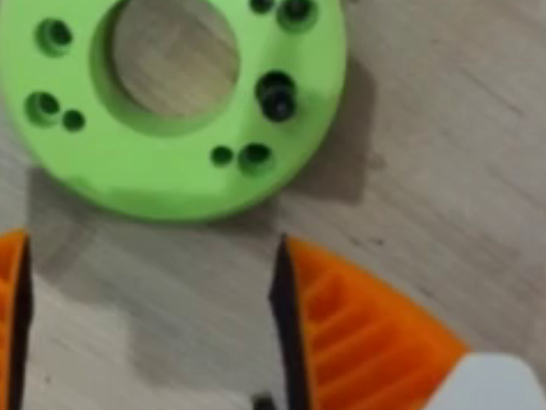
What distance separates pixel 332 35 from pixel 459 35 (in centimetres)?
4.1

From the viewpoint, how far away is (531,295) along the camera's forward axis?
0.871ft

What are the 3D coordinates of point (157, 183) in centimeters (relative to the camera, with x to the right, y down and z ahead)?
(-3.2, -0.6, 23.3)

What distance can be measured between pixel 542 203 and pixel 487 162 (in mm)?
21

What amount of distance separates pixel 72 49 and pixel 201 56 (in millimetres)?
38

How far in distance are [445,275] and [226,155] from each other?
7.8cm

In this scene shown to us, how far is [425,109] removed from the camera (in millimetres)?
245

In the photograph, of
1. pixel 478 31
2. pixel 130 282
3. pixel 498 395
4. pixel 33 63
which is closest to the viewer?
pixel 498 395

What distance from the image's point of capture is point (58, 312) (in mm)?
265

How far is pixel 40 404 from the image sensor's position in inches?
10.91

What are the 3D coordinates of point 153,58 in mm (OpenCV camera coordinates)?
(-34, -41, 237)

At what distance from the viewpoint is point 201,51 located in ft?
0.77

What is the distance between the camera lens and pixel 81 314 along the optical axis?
10.47 inches

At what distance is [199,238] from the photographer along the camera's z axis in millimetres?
257

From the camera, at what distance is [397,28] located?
0.780 feet

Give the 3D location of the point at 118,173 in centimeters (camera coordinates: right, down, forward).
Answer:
(-4.3, -0.9, 23.2)

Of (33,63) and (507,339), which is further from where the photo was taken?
(507,339)

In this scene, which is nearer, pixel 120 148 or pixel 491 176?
pixel 120 148

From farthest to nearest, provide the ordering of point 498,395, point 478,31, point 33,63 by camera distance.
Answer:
point 478,31
point 33,63
point 498,395

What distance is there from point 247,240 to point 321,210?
0.02 m

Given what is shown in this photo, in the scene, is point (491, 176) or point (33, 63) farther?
point (491, 176)

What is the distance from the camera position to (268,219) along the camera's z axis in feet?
0.84

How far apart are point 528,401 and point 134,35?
0.15 m
